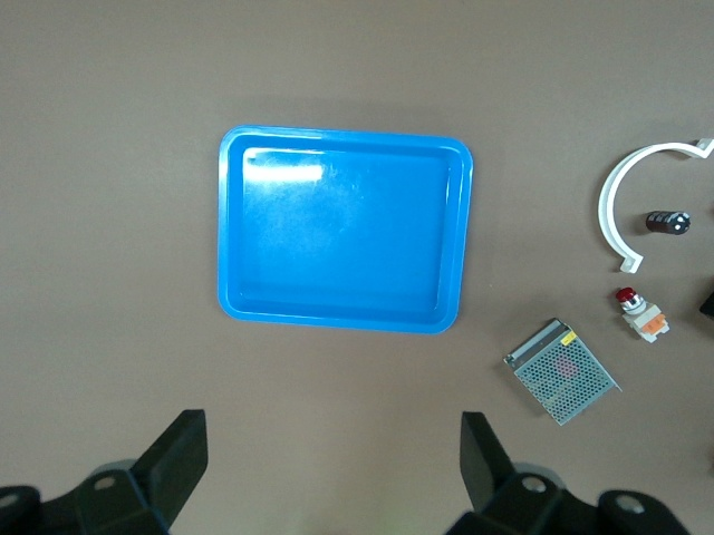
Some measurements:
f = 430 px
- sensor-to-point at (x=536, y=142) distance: 582 millimetres
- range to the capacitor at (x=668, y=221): 551 millimetres
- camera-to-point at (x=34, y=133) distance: 593 millimetres
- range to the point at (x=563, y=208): 596 millimetres
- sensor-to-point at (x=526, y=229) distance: 602 millimetres
